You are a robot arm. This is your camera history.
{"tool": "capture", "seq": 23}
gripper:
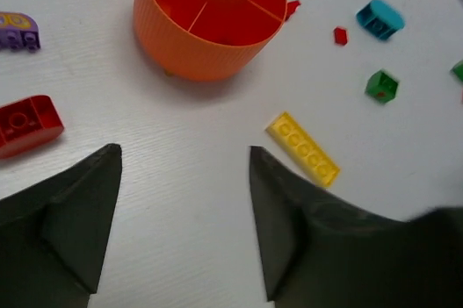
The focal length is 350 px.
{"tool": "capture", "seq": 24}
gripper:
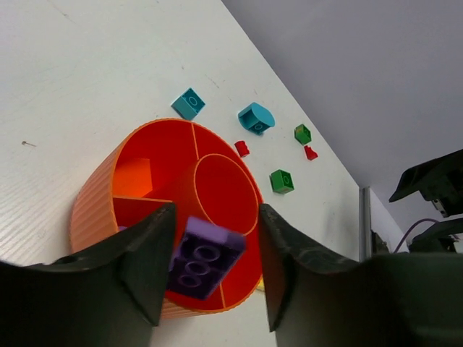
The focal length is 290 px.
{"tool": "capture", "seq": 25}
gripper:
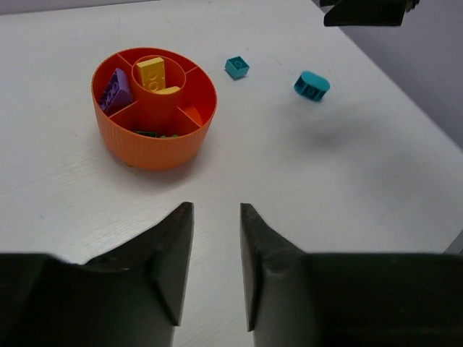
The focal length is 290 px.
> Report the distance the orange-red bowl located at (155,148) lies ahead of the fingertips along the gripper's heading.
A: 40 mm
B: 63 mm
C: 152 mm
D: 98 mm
C
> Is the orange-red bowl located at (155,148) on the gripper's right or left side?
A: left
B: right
A
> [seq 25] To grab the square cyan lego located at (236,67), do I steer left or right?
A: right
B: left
A
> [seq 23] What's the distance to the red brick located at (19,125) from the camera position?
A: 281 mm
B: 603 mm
A
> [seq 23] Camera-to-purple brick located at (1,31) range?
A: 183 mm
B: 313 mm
B
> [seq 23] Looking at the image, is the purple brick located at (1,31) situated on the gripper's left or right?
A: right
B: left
B
